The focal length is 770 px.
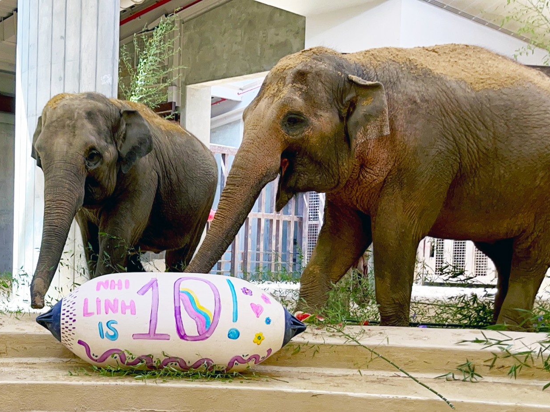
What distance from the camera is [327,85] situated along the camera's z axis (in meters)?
4.05

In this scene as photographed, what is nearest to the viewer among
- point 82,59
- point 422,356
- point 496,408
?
point 496,408

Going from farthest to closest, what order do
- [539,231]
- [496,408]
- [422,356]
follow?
[539,231], [422,356], [496,408]

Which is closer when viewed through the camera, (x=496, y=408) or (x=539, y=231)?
(x=496, y=408)

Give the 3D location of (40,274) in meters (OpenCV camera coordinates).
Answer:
(-1.16, 0.34, 3.81)

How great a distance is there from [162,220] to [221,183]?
6.95 metres

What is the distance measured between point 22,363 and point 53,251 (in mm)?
771

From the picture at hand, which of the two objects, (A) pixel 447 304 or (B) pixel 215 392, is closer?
(B) pixel 215 392

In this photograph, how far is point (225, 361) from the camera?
305 centimetres

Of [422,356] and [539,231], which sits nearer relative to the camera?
[422,356]

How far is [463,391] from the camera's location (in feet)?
10.1

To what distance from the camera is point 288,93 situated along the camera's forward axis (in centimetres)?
395

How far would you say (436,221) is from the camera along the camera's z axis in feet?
14.6

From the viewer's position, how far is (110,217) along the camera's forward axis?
16.0ft

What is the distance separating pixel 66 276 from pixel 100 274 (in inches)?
37.8

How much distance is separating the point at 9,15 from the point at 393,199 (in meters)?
9.80

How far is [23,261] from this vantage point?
5.68 metres

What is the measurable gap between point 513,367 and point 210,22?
9828 millimetres

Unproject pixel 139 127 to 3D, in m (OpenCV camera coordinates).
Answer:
(-0.86, -0.50, 4.92)

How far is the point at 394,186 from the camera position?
13.4 ft

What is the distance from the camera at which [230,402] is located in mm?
2888

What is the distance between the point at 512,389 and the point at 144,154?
9.08 ft

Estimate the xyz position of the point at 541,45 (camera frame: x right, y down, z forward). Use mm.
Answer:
(2816, -1702, 8235)
